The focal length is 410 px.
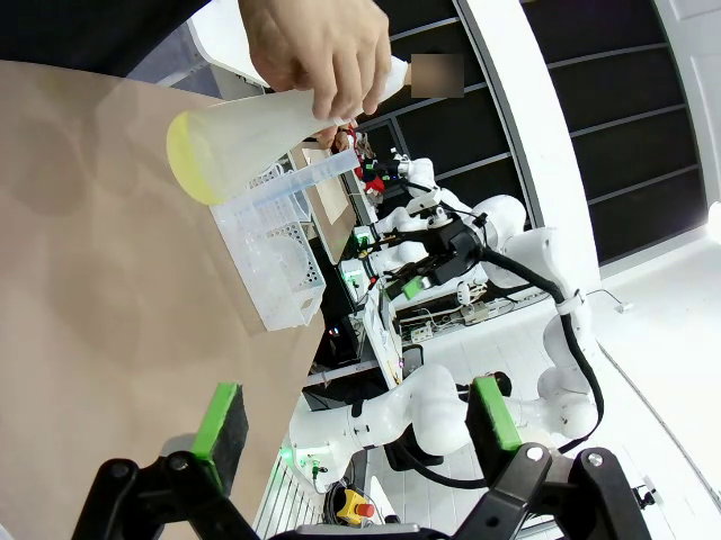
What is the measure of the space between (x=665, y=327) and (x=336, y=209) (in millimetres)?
3251

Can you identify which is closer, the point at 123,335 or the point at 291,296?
the point at 123,335

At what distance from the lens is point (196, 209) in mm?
578

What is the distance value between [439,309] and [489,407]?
4.96 m

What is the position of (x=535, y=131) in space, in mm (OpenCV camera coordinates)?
(1917, -1584, 3931)

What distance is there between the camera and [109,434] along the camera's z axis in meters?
0.29

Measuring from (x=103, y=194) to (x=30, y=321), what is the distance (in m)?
0.18

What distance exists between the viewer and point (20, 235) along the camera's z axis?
0.844 feet

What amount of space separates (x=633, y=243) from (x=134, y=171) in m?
5.37

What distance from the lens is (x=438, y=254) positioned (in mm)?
653

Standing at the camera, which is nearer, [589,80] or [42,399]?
[42,399]

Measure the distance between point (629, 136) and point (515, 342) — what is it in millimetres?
2825

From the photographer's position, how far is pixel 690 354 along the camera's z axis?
8.572ft

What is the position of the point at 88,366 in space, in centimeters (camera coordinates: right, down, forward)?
(-23.7, 7.8, 29.8)

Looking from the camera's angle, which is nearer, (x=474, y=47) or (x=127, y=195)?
(x=127, y=195)

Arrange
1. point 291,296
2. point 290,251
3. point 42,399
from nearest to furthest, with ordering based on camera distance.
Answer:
point 42,399 → point 291,296 → point 290,251

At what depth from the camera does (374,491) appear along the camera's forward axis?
46.78 inches

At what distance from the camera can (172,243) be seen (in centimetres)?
49.5

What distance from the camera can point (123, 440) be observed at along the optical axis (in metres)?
0.30

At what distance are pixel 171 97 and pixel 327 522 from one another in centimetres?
99.2

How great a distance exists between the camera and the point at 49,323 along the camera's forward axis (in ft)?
0.88

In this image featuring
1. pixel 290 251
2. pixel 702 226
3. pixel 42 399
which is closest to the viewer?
pixel 42 399

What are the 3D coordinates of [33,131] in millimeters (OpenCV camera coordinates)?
(-314, -142, 285)
